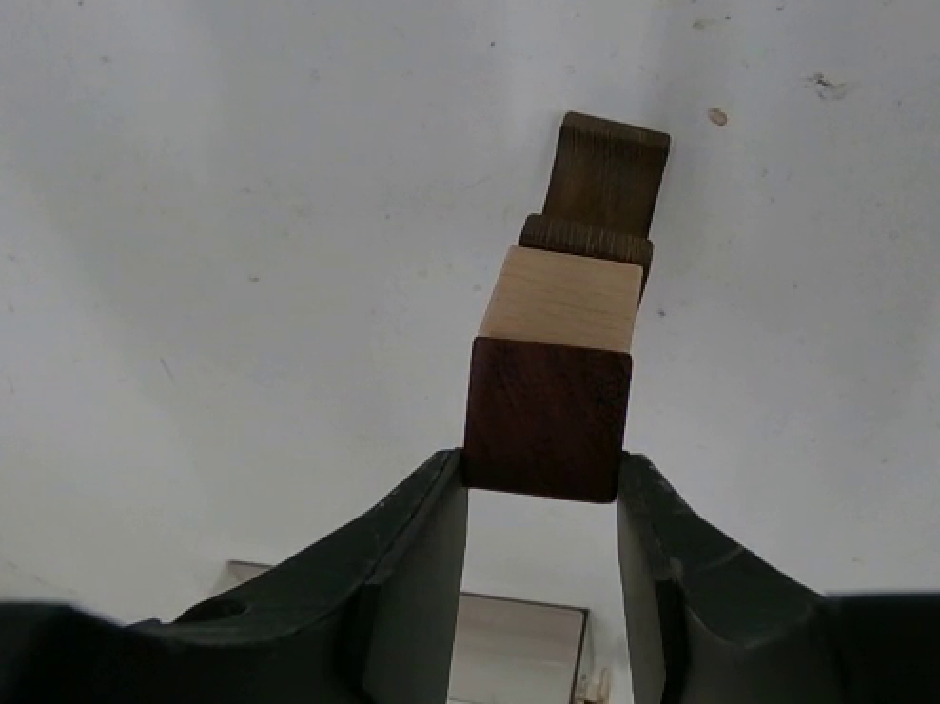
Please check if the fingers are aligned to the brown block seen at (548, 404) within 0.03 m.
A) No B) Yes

B

